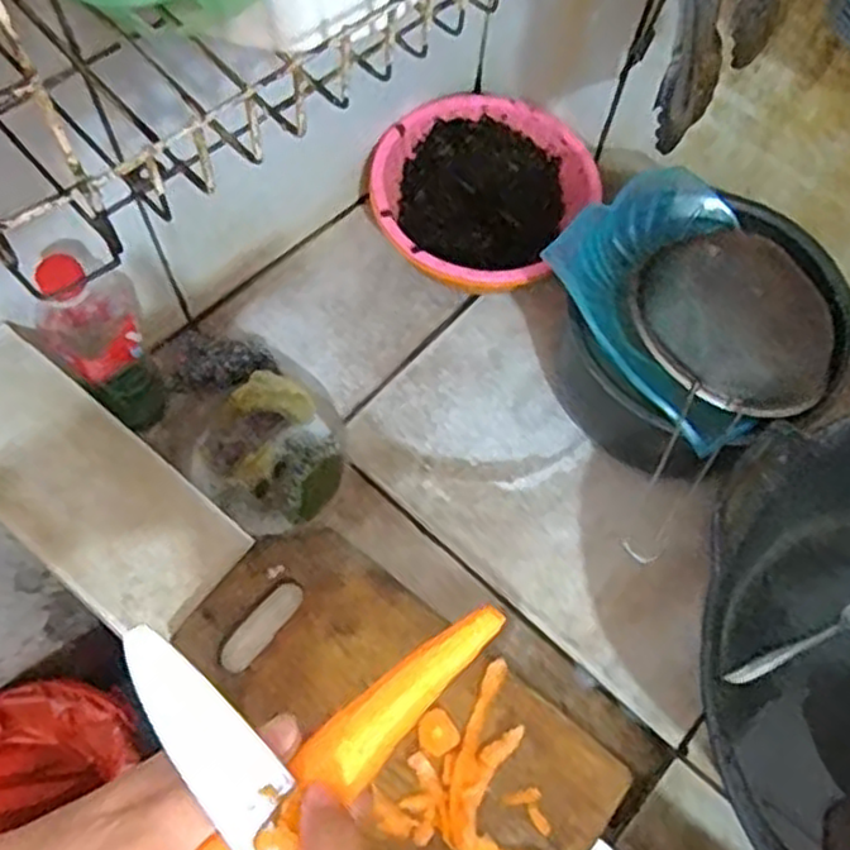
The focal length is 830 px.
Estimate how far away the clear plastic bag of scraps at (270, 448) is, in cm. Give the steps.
Endpoints: (214, 503), (326, 392)
True size ≈ 13.7 cm
Size in pixels = √((326 − 214)² + (503 − 392)²) = 158 px
Distance from the camera = focal length × true size / size in pixels = 830 × 13.7 / 158 = 72.0 cm
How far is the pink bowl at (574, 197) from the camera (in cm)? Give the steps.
Endpoints: (367, 192), (602, 192)
True size ≈ 23.5 cm
Size in pixels = 602 − 367 = 235 px
Distance from the camera = focal length × true size / size in pixels = 830 × 23.5 / 235 = 83.0 cm
